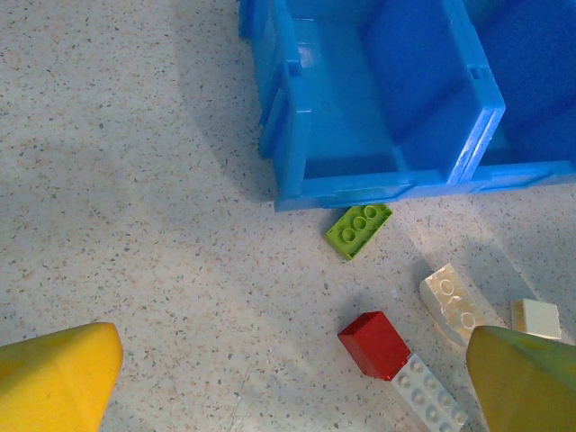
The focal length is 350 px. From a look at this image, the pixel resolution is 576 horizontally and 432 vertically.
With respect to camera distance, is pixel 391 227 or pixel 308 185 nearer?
pixel 308 185

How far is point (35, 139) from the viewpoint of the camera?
276mm

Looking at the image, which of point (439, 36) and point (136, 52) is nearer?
point (439, 36)

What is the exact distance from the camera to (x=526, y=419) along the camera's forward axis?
0.234ft

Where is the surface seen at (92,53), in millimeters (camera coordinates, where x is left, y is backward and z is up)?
(176, -312, 146)

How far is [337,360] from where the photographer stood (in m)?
0.28

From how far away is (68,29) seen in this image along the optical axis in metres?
0.31

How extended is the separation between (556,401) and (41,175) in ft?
1.06

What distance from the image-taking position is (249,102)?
0.34 meters

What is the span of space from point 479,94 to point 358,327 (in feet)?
0.64

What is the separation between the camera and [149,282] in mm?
265

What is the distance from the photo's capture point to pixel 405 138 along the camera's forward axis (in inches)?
13.07

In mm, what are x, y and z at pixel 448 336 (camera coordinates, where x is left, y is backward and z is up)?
(-139, -300, -104)

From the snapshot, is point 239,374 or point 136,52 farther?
point 136,52

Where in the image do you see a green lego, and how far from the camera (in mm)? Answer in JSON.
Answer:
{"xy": [358, 229], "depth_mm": 308}

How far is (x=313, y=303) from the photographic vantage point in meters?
0.29

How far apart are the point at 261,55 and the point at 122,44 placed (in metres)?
0.13

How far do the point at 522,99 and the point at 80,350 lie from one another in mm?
449
